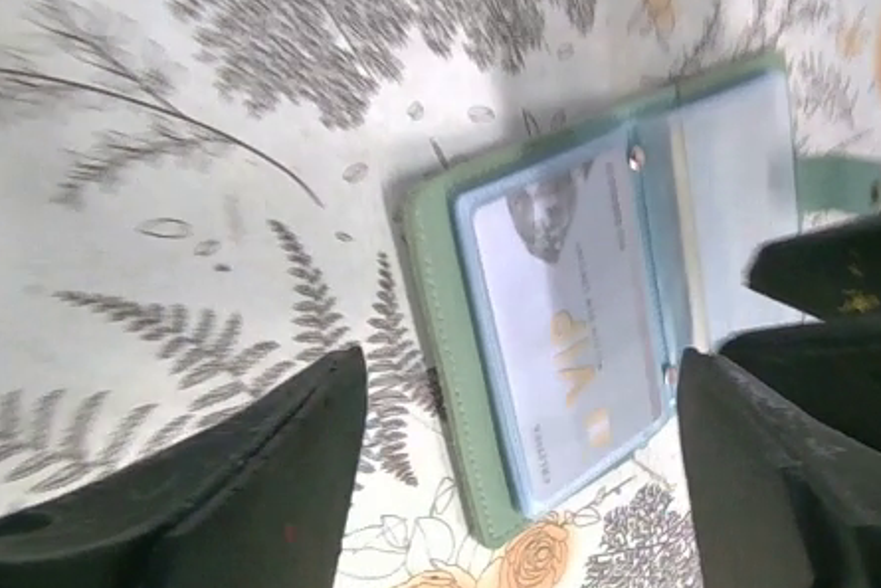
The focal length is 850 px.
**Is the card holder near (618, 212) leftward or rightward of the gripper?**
Right

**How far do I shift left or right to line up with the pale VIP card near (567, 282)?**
1.0 cm right

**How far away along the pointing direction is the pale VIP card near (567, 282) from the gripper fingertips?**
6.2 cm

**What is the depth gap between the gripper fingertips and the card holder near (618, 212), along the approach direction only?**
8.3 cm

